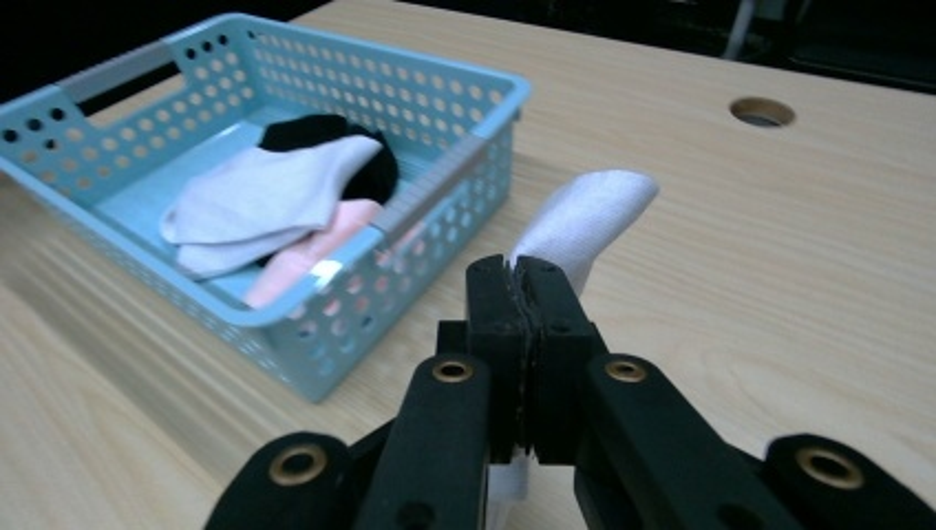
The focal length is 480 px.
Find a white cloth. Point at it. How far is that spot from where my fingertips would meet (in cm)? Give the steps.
Where the fingertips would meet: pixel (504, 301), depth ≈ 11.2 cm
White cloth: pixel (252, 204), depth ≈ 30.4 cm
Ahead = object depth − fingertip depth = 30.4 − 11.2 = 19.2 cm
Right of the fingertips ≈ -14.5 cm
Down from the fingertips ≈ -4.8 cm
Total distance = √(ahead² + right² + down²) = √(19.2² + (-14.5)² + (-4.8)²) = 24.5 cm
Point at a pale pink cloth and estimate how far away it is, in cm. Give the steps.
Position in the image: (290, 263)
Opposite edges: (245, 301), (370, 199)
Apparent size = √((370 − 245)² + (301 − 199)²) = 161 px
Real size ≈ 9.4 cm
Depth = focal length × real size ÷ apparent size = 480 × 9.4 ÷ 161 = 28.0 cm
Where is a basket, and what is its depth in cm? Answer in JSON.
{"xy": [102, 155], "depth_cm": 35.2}
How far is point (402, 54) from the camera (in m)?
0.318
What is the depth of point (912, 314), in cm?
24.9
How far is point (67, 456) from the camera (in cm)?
22.9
